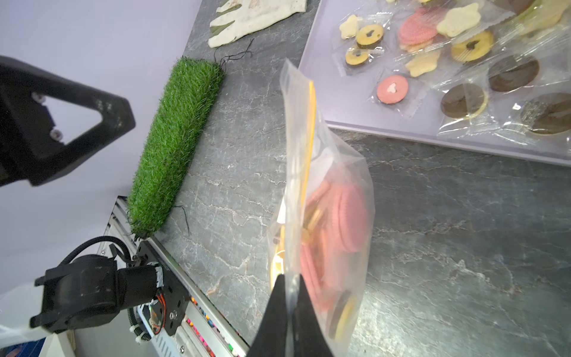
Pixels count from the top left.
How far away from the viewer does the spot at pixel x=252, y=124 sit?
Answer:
0.344m
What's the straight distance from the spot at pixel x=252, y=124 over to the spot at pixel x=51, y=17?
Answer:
0.461m
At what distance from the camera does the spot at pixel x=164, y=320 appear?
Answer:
0.347m
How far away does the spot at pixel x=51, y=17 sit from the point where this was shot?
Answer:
0.394m
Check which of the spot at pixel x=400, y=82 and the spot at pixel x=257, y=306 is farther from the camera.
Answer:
The spot at pixel x=257, y=306
